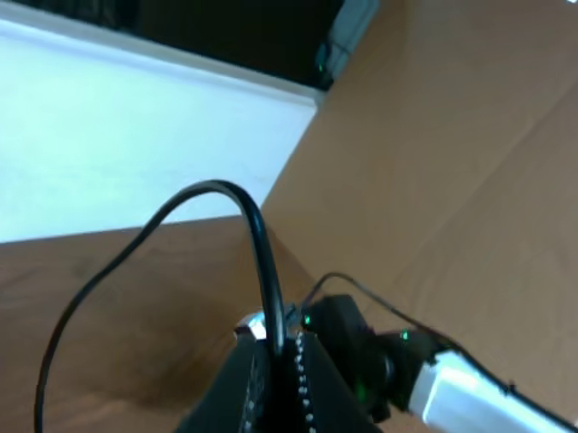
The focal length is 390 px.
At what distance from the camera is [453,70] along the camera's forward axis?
2.511 feet

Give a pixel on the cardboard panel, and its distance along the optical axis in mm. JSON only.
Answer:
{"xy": [517, 143], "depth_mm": 715}

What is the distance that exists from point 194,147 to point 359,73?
0.41m

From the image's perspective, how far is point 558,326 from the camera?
0.72m

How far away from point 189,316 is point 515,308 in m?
0.62

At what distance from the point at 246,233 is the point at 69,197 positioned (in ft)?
1.55

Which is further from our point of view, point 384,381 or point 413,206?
point 413,206

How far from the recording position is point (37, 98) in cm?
51.7

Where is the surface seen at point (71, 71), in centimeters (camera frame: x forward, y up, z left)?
(52.4, 19.9, 29.8)

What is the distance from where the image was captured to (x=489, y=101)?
733 mm

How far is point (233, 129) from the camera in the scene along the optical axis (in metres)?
0.82

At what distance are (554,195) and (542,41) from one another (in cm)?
26.4

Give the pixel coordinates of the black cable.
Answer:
(264, 260)

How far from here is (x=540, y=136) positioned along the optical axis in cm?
69.0

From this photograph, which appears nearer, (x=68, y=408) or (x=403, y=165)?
(x=68, y=408)

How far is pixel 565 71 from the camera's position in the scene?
25.79 inches

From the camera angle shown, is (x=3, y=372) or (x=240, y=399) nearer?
(x=240, y=399)

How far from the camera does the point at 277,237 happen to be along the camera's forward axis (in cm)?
111.8

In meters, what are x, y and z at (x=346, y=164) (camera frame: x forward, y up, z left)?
(0.948, 0.126, -0.137)
